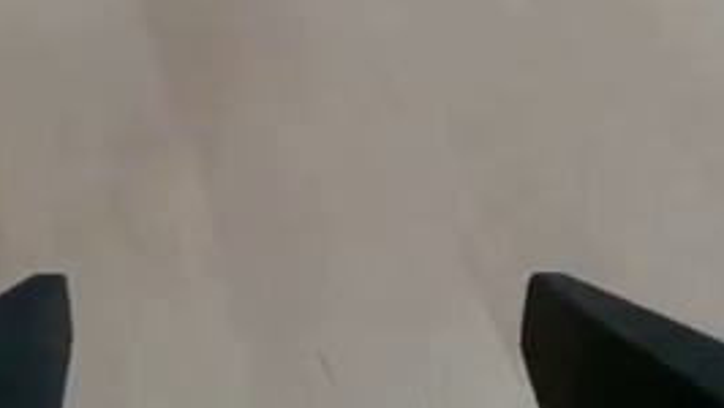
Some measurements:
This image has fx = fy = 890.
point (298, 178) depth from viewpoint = 19.8 centimeters
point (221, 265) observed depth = 18.5 centimeters
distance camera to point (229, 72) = 21.4 centimeters
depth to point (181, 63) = 21.5 centimeters
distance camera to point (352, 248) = 18.8 centimeters
